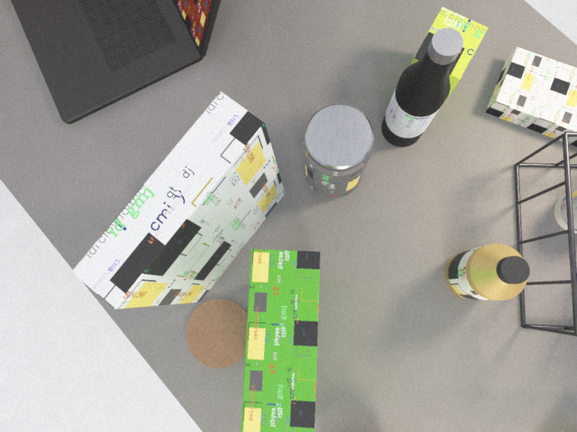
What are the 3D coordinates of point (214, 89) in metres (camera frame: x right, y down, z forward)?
(-0.114, -0.194, 0.690)

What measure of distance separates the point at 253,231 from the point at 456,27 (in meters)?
0.373

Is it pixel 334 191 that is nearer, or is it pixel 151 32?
pixel 334 191

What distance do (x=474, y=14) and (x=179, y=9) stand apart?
45.3 centimetres

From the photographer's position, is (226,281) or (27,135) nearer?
(226,281)

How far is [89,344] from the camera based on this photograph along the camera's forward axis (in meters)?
1.392

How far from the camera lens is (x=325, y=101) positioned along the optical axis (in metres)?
0.677

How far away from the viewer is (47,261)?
4.736 ft

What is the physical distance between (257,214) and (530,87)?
1.370 ft

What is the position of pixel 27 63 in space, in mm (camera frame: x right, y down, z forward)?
(-417, -244, 715)

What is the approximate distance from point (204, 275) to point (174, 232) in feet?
0.632

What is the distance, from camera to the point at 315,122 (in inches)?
20.27

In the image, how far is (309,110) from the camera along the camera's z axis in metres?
0.676

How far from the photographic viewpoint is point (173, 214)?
1.224 feet

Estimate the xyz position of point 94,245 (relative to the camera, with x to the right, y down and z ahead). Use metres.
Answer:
(-0.161, 0.024, 0.373)

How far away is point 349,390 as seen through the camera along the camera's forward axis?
0.605 meters

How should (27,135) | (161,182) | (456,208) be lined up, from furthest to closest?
1. (27,135)
2. (456,208)
3. (161,182)

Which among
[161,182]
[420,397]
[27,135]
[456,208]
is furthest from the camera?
[27,135]

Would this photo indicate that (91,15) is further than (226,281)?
Yes

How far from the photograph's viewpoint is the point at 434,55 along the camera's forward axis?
1.449ft

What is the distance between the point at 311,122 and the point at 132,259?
10.12 inches

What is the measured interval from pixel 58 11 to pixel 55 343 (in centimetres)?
105.8

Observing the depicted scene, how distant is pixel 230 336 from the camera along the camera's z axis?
62.2 centimetres
